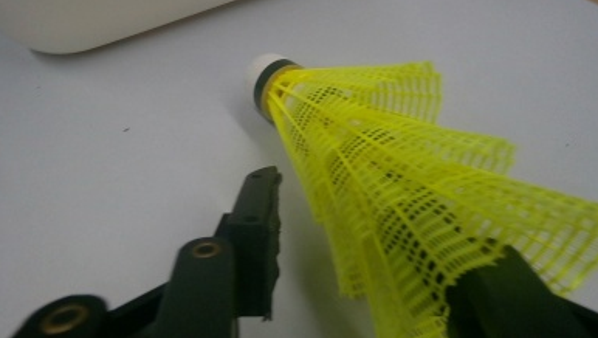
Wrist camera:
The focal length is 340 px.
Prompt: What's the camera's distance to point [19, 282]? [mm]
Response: 116 millimetres

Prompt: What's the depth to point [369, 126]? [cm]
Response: 9.3 centimetres

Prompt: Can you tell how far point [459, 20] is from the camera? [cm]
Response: 21.3 centimetres

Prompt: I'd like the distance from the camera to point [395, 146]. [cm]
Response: 8.7 centimetres

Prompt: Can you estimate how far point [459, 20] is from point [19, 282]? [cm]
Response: 25.9 centimetres

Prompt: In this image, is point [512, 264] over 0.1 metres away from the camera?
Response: no

